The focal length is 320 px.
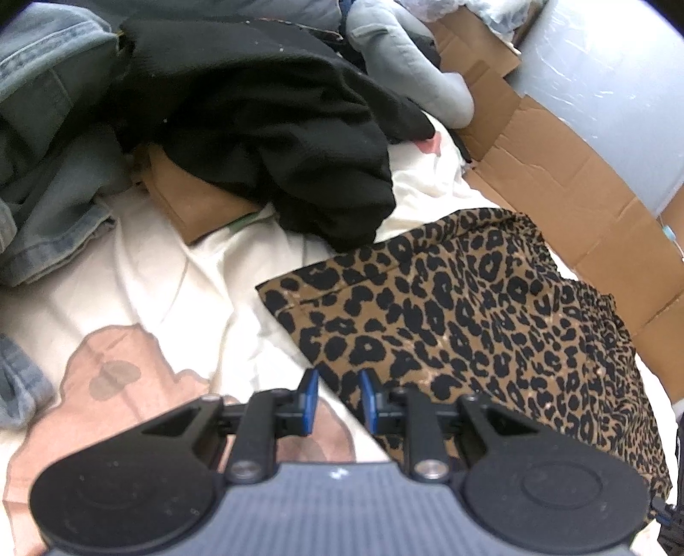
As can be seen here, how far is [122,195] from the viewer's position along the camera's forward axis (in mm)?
184

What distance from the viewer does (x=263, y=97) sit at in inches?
5.80

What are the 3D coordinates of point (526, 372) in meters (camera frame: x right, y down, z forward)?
(0.162, 0.068, 0.239)

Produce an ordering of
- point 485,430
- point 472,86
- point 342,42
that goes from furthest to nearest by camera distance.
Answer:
point 472,86 > point 342,42 > point 485,430

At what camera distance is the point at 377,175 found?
0.691ft

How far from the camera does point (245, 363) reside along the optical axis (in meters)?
0.172

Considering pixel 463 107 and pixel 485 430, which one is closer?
pixel 485 430

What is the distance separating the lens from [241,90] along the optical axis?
144 mm

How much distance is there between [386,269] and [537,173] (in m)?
0.497

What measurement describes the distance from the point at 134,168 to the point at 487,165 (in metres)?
0.633

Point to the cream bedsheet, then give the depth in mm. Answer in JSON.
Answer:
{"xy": [179, 299], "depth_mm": 172}

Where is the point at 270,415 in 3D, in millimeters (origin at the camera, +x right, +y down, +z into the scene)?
(-20, 34, 83)

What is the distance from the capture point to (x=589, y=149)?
415 millimetres

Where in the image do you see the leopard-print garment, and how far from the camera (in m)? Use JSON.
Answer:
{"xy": [478, 316], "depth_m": 0.257}

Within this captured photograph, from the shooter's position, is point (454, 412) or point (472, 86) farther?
point (472, 86)

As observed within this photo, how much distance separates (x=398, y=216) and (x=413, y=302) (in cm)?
10.1

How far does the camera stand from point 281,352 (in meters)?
0.190

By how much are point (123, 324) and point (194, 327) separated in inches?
1.78

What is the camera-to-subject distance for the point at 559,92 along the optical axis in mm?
420
